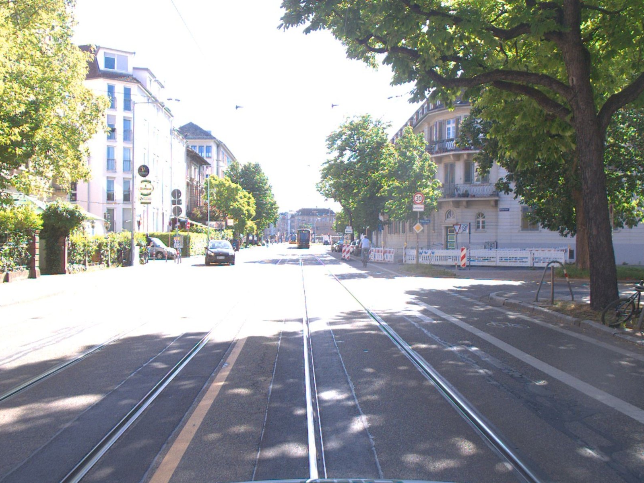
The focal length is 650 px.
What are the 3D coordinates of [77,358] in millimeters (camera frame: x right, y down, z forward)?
(-3166, 1446, 8415)

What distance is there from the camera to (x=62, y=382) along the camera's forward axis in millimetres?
6961

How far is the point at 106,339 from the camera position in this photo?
10073 mm

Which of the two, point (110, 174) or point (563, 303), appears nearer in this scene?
point (563, 303)

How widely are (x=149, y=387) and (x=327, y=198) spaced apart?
7281 cm

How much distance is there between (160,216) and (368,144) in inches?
1108

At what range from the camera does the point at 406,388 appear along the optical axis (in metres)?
6.89

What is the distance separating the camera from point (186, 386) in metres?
6.96

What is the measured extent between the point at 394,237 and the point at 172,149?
28.0m

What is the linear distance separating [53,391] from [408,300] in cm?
1167

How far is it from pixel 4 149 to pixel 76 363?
12825 millimetres

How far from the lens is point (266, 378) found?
7280mm

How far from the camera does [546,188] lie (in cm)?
2792

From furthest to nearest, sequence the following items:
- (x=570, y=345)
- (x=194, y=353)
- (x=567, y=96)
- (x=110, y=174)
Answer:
(x=110, y=174), (x=567, y=96), (x=570, y=345), (x=194, y=353)

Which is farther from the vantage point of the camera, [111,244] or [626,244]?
[626,244]

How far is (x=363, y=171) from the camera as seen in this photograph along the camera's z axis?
2101 inches

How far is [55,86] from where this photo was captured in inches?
755

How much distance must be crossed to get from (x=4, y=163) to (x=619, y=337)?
55.9 feet

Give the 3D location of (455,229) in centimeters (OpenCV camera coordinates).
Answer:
(942, -79, 4596)

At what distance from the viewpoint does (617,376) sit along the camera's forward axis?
770cm

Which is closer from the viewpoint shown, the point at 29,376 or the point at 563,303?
the point at 29,376

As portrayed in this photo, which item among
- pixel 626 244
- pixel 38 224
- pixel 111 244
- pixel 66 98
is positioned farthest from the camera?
pixel 626 244

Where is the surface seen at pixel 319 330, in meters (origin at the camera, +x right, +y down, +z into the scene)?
(-0.04, 1.47, 11.25)
